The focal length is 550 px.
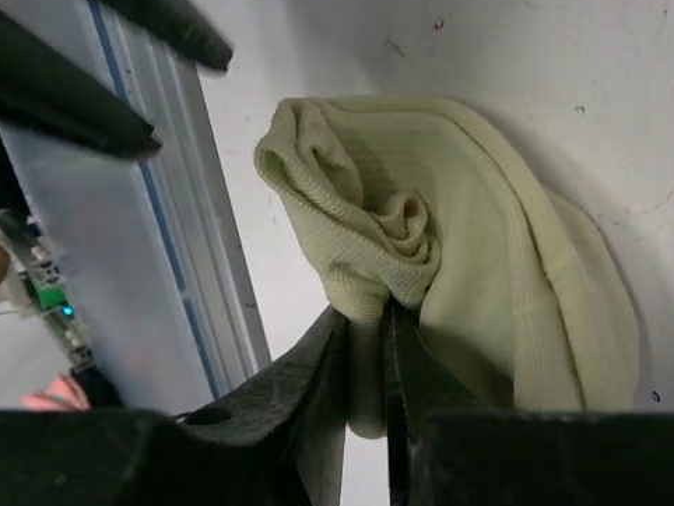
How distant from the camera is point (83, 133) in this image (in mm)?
92

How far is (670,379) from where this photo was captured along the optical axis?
0.322ft

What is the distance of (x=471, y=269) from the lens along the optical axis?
11.4 centimetres

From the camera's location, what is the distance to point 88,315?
2.098 ft

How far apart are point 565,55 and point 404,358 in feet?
0.201

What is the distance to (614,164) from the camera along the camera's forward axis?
93mm

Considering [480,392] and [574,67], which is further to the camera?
[480,392]

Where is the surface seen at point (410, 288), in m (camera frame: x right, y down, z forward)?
(0.017, 0.008, 0.125)

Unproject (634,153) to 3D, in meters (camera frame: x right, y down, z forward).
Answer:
(0.051, -0.017, 0.089)

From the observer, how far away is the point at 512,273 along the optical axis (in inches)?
3.88

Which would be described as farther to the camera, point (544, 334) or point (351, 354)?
point (351, 354)

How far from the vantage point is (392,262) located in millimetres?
121

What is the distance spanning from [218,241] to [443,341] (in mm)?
152

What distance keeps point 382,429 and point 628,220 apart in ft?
0.256

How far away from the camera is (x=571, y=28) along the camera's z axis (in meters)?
0.090

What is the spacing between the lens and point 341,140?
12.5 cm

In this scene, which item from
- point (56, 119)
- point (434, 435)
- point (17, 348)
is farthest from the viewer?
point (17, 348)

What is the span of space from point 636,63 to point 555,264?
1.40 inches

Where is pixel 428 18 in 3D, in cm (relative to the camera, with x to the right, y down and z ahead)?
(1.9, -5.0, 11.4)

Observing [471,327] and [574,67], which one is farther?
[471,327]

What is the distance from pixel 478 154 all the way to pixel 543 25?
2.6 cm

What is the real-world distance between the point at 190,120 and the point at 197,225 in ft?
0.176

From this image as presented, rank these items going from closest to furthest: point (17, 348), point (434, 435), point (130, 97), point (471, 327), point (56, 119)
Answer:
point (434, 435) → point (56, 119) → point (471, 327) → point (130, 97) → point (17, 348)
